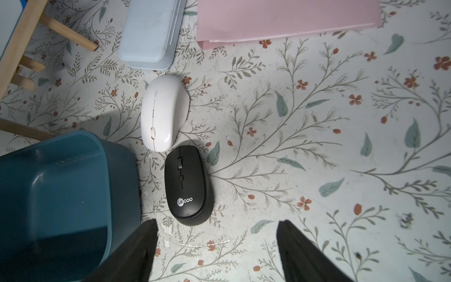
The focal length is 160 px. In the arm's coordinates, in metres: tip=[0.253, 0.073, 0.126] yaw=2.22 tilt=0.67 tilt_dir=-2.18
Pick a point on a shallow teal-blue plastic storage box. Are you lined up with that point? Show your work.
Shallow teal-blue plastic storage box: at (71, 213)
Going straight down, the gripper lands at: (240, 195)
Offset right in the image ≈ -0.284 m
Offset up in the image ≈ -0.040 m
Image right, in the arm's axes = (cos(yaw), sin(yaw)) = (cos(2.22), sin(2.22)) = (-0.605, 0.797)
Image up, in the arm's axes = (-sin(yaw), cos(yaw)) = (-0.797, -0.605)
Move = offset right * image right + offset up * image up = -0.284 * (-0.605, 0.797) + (-0.040) * (-0.797, -0.605) = (0.204, -0.202) m
Target = tip + move = (0.253, 0.073) + (0.204, -0.202) = (0.457, -0.129) m
Length of the move = sqrt(0.204^2 + (-0.202)^2) = 0.287 m
Lined up (within 0.02 m)? 0.287 >= 0.02, so no
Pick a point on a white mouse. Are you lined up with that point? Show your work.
White mouse: at (165, 107)
Going straight down, the gripper lands at: (240, 195)
Offset right in the image ≈ -0.100 m
Offset up in the image ≈ 0.111 m
Image right, in the arm's axes = (cos(yaw), sin(yaw)) = (cos(2.22), sin(2.22)) = (-0.605, 0.797)
Image up, in the arm's axes = (-sin(yaw), cos(yaw)) = (-0.797, -0.605)
Move = offset right * image right + offset up * image up = -0.100 * (-0.605, 0.797) + 0.111 * (-0.797, -0.605) = (-0.028, -0.147) m
Target = tip + move = (0.253, 0.073) + (-0.028, -0.147) = (0.225, -0.074) m
Length of the move = sqrt((-0.028)^2 + (-0.147)^2) = 0.150 m
Lined up (within 0.02 m)? 0.150 >= 0.02, so no
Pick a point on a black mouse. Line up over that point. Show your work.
Black mouse: at (190, 199)
Going straight down, the gripper lands at: (240, 195)
Offset right in the image ≈ -0.058 m
Offset up in the image ≈ -0.001 m
Image right, in the arm's axes = (cos(yaw), sin(yaw)) = (cos(2.22), sin(2.22)) = (-0.605, 0.797)
Image up, in the arm's axes = (-sin(yaw), cos(yaw)) = (-0.797, -0.605)
Move = offset right * image right + offset up * image up = -0.058 * (-0.605, 0.797) + (-0.001) * (-0.797, -0.605) = (0.036, -0.046) m
Target = tip + move = (0.253, 0.073) + (0.036, -0.046) = (0.289, 0.027) m
Length of the move = sqrt(0.036^2 + (-0.046)^2) = 0.058 m
Lined up before the move (within 0.02 m)? 0.058 >= 0.02, so no
